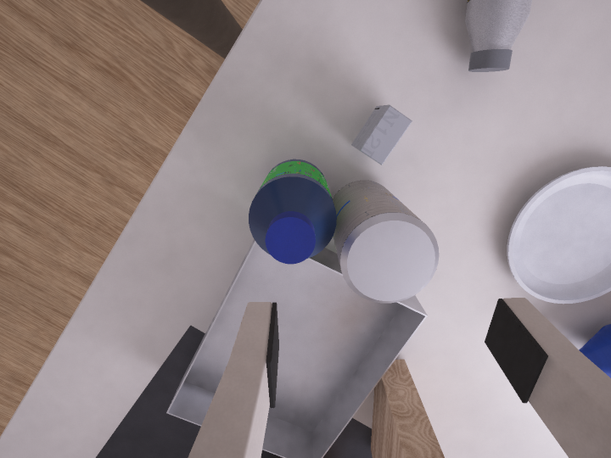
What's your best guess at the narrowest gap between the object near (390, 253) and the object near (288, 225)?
0.4 cm

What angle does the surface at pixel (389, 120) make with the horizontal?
0 degrees

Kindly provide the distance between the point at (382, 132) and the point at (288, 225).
12.1 cm

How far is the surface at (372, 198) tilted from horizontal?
90 degrees

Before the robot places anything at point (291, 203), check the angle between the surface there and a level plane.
56 degrees

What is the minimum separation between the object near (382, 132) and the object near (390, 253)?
2.1 cm

